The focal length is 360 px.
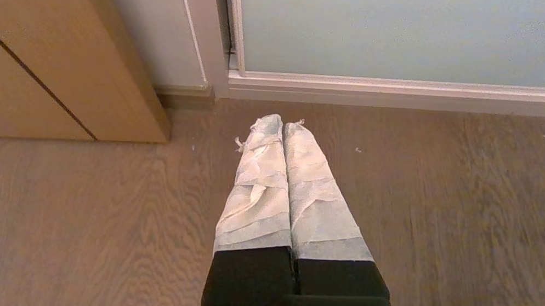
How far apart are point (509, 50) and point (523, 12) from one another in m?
0.095

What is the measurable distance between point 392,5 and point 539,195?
0.516m

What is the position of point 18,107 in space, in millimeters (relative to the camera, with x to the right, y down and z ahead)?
(-456, -82, 599)

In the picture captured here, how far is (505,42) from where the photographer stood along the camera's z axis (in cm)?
64.4

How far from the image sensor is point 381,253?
70.2 cm

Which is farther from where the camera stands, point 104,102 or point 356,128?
point 356,128

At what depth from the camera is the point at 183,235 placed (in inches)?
27.47

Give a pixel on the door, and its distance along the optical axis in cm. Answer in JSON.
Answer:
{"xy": [415, 8], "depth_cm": 57.7}

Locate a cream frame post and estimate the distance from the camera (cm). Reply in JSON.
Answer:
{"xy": [201, 19], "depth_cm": 57.8}

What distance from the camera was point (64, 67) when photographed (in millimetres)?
489

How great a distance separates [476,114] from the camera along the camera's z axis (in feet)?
2.740

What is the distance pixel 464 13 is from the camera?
0.584m

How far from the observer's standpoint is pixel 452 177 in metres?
0.773

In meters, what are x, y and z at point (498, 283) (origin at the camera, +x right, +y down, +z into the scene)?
(0.419, 0.244, 0.693)

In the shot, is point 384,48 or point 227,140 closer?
point 384,48

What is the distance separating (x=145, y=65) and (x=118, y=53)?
0.226m

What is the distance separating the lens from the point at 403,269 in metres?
0.694

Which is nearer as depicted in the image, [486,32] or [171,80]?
[486,32]

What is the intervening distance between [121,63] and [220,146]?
1.072 ft
